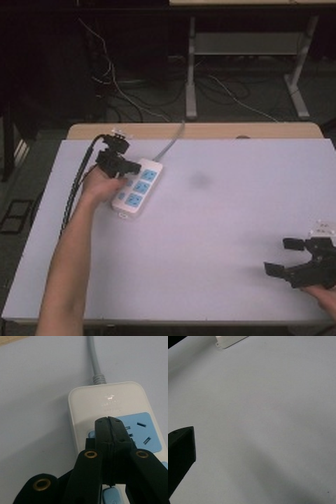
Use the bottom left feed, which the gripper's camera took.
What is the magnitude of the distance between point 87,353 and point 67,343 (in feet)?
0.090

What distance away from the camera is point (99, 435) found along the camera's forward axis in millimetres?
83

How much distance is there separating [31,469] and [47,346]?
0.137 metres

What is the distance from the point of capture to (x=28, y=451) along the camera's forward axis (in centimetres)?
13.6

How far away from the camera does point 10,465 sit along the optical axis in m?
0.131

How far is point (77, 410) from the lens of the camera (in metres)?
0.122

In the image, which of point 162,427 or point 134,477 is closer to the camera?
point 134,477

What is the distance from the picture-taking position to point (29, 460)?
134 millimetres

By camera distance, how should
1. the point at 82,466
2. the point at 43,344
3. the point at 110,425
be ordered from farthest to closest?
the point at 43,344
the point at 110,425
the point at 82,466

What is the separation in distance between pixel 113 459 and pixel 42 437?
8.4 cm

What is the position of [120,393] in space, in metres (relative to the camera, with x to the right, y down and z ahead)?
(0.032, -0.023, 0.131)

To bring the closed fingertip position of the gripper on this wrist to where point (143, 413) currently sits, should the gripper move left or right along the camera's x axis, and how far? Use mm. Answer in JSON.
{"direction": "right", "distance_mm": 33}

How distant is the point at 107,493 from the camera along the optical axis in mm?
88

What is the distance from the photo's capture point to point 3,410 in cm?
14.8

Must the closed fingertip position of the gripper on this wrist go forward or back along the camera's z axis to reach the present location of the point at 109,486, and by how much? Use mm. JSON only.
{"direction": "back", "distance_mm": 22}

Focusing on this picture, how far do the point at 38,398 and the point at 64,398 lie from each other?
2.6 cm

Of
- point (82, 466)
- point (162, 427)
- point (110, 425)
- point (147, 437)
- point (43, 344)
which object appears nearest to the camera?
point (82, 466)

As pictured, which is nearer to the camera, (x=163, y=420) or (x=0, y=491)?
(x=0, y=491)

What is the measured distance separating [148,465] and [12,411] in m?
0.130

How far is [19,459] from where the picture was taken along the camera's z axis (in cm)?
13.3

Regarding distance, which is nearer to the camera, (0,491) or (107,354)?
(0,491)

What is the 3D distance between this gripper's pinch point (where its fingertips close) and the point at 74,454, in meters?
0.043

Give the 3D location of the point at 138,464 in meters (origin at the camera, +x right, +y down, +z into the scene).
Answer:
(0.024, 0.019, 0.064)

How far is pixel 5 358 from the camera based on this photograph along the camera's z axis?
16.8 cm

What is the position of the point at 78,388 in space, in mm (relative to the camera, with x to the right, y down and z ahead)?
(-5, -26, 129)

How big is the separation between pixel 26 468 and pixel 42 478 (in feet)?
0.264

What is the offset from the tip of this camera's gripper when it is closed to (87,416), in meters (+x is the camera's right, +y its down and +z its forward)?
(-0.014, -0.011, 0.008)
